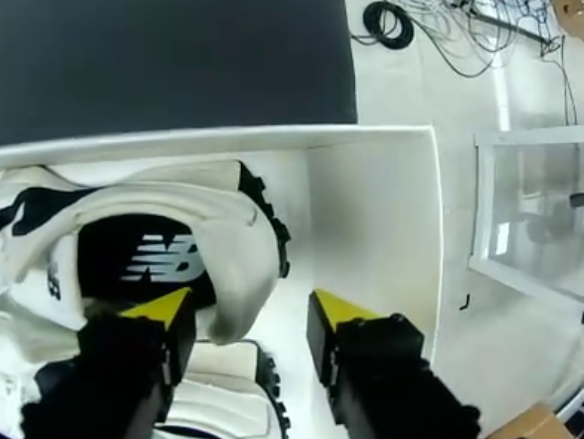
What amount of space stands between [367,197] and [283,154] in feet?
0.306

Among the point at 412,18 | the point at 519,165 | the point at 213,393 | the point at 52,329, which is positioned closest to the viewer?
the point at 52,329

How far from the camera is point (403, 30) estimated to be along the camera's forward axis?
0.966 m

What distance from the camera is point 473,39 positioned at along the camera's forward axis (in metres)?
1.028

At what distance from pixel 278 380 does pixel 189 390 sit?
0.286ft

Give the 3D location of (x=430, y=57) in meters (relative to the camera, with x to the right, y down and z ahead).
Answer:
(0.559, -0.599, 1.012)

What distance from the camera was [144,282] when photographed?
164 millimetres

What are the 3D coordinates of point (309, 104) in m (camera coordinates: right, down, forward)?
(0.014, -0.081, 0.213)

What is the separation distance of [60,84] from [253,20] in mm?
160

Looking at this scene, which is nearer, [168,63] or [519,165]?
[168,63]

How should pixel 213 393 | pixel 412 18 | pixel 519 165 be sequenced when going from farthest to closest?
pixel 519 165 → pixel 412 18 → pixel 213 393

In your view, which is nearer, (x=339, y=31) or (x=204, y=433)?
(x=204, y=433)

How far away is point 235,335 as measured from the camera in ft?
0.373

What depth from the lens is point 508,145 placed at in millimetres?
924

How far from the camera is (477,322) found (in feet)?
4.306

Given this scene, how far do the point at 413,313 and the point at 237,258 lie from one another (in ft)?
0.220

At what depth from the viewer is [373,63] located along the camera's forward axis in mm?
979

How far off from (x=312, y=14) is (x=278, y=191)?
0.139 metres

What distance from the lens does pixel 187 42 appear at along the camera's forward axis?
19.0cm

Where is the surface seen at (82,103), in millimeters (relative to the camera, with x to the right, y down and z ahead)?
(-154, -83, 182)

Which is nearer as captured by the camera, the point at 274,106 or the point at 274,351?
the point at 274,106

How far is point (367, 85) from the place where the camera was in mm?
990

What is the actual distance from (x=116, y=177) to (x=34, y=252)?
98 mm
